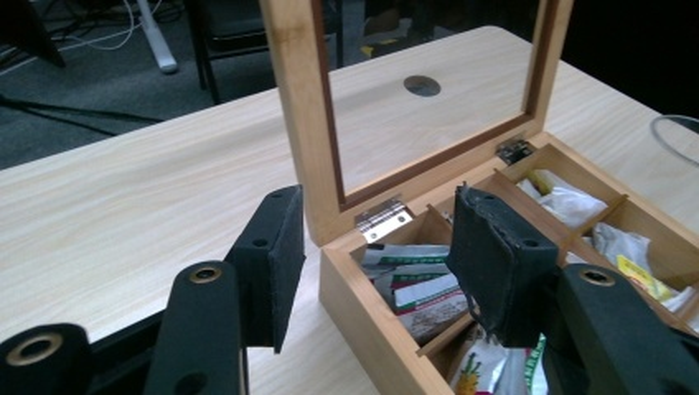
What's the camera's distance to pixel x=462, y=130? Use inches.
Around 10.3in.
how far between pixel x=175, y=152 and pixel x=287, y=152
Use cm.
Around 11.2cm.
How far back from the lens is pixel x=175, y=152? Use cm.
Around 35.9cm.
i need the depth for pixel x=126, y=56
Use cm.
Around 153.9cm.
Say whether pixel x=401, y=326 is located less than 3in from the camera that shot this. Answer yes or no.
No.
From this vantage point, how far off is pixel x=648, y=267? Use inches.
Around 9.8in.
